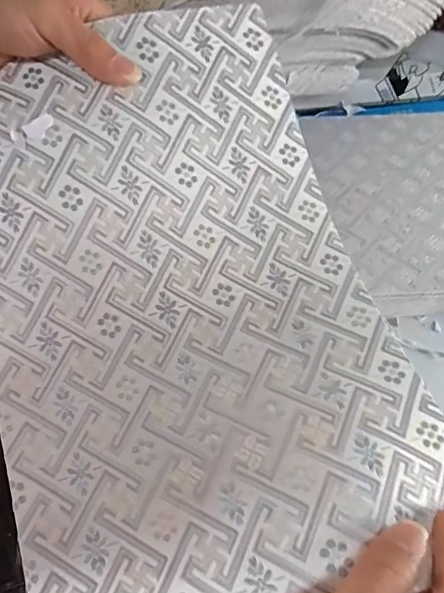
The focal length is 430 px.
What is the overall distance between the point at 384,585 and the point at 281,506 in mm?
63

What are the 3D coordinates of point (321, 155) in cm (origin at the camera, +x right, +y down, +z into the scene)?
(11.5, -15.8, 56.8)

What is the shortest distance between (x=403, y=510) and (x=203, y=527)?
0.111 metres

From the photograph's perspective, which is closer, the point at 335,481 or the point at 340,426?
the point at 335,481

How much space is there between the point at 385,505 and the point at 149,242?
22.9 centimetres

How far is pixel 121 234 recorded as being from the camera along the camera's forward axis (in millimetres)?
317

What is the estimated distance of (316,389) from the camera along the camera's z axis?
10.95 inches

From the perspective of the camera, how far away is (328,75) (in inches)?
24.04

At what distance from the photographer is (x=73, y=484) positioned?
243 mm

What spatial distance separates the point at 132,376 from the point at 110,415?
3.1 centimetres

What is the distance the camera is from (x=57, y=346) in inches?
11.27

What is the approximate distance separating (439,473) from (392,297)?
0.243 metres

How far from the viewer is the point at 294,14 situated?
55.3cm

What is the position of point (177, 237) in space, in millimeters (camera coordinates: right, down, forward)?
(-34, -38, 327)

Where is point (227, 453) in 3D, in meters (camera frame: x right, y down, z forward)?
(0.003, 0.099, 0.252)

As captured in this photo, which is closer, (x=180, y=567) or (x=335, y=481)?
(x=180, y=567)

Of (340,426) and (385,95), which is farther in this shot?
(385,95)

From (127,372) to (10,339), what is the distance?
82 millimetres

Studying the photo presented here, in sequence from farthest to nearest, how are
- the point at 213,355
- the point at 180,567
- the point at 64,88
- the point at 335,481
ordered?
the point at 64,88
the point at 213,355
the point at 335,481
the point at 180,567

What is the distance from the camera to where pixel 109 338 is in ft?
0.966

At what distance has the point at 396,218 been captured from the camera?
1.705 ft

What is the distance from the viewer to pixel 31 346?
282 millimetres

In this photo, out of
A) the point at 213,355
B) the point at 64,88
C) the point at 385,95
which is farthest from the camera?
the point at 385,95
